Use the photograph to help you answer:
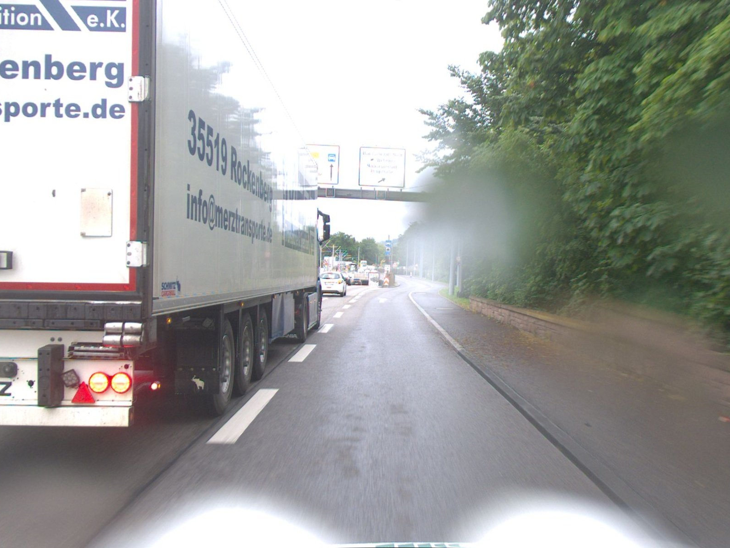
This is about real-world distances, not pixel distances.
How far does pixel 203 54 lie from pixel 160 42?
3.83 ft

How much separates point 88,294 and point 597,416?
5.37 meters

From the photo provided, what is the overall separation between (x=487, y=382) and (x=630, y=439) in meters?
3.97

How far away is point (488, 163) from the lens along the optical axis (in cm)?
1897

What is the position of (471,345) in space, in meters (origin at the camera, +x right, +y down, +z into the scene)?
(2.23, 1.41, 15.23)

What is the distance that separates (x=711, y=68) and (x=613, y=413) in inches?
166

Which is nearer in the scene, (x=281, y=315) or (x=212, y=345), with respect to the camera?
(x=212, y=345)

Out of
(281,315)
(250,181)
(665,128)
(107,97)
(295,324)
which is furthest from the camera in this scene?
(295,324)

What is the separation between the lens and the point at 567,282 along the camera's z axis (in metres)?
19.4

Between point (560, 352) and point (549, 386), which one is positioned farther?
point (560, 352)

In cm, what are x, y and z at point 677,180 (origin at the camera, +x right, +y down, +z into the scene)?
(544, -155, 1261)

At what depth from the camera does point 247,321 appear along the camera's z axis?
9.25m

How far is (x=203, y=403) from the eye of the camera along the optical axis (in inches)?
264

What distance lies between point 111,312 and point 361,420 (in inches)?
158

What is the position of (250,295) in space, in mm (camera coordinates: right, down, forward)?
(-1332, 239, 8650)

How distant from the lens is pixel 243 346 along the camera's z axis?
889 centimetres

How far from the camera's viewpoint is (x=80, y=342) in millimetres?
4149

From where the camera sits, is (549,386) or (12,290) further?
(549,386)

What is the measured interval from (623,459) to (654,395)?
10.3ft

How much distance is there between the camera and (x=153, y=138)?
469cm

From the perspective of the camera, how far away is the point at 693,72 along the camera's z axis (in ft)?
30.9

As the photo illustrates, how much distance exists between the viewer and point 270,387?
9.74 metres

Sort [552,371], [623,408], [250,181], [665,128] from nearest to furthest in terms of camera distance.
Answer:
[623,408]
[250,181]
[665,128]
[552,371]
